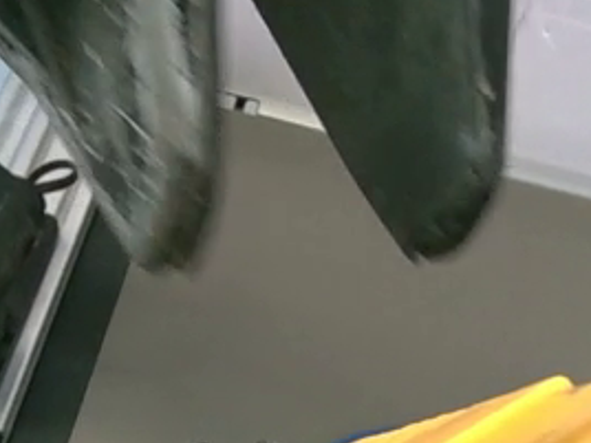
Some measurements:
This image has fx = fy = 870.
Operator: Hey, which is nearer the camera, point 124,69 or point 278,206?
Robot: Point 124,69
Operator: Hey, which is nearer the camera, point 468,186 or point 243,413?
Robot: Point 468,186
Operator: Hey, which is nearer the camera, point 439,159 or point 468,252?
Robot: Point 439,159
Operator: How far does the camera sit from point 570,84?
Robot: 680 mm
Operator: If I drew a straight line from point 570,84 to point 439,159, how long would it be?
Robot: 632 mm
